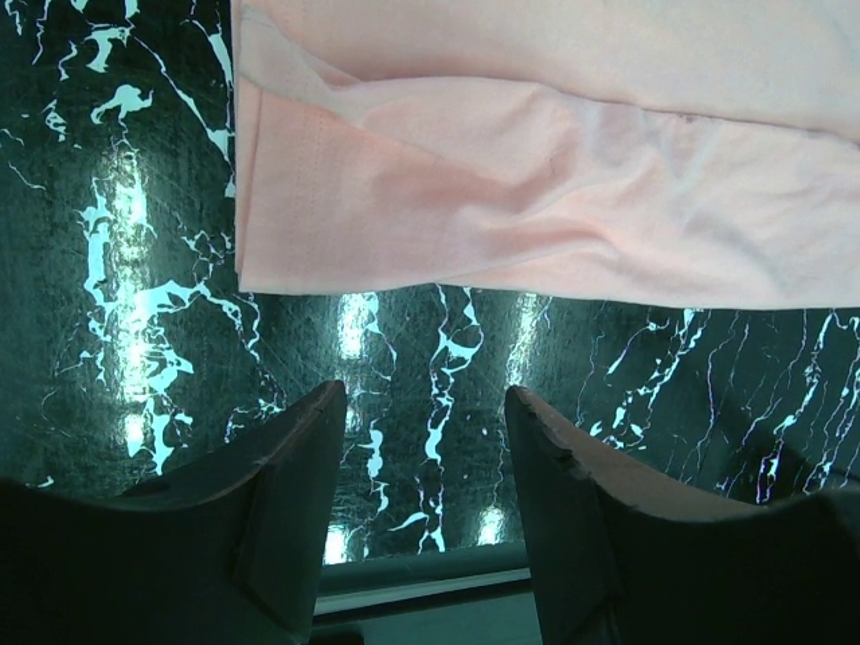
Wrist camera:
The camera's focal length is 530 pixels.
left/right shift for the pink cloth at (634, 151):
9.8 cm right
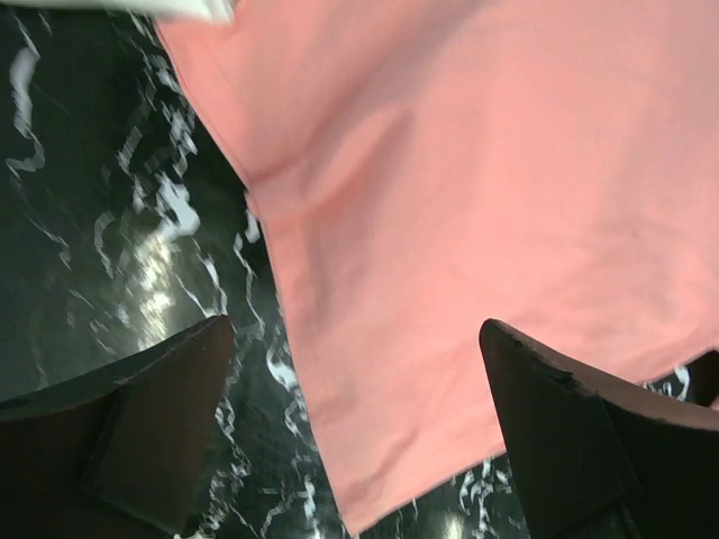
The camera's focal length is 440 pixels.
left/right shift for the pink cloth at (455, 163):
7.3 cm right
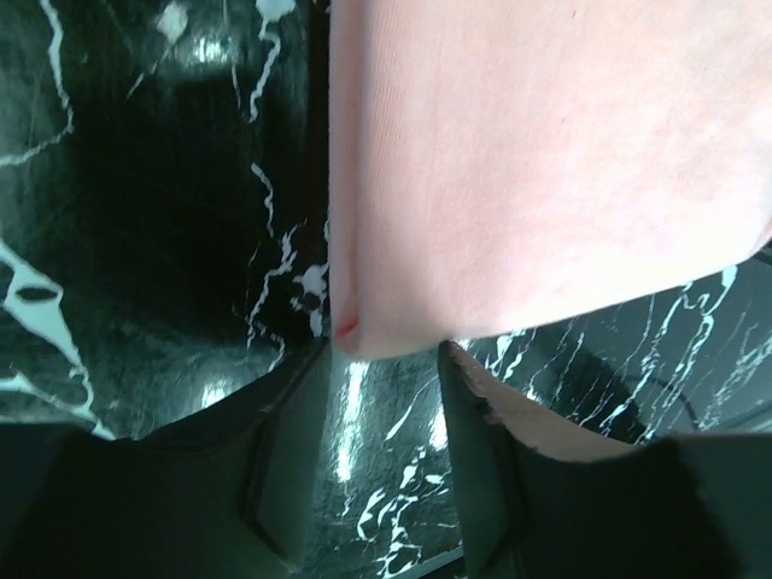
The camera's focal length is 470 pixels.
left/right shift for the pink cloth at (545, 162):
4.5 cm right
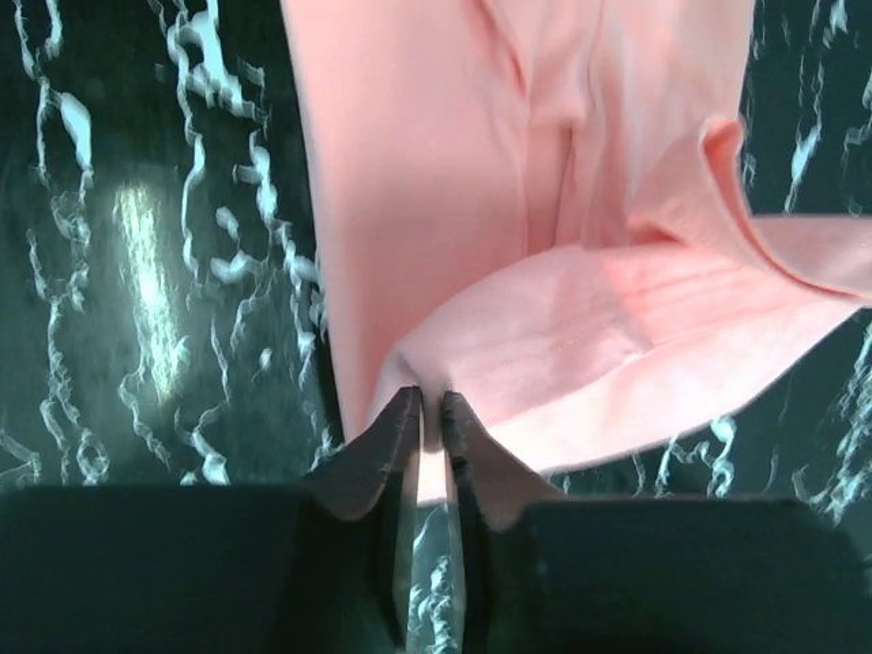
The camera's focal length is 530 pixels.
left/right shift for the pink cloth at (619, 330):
6.8 cm right
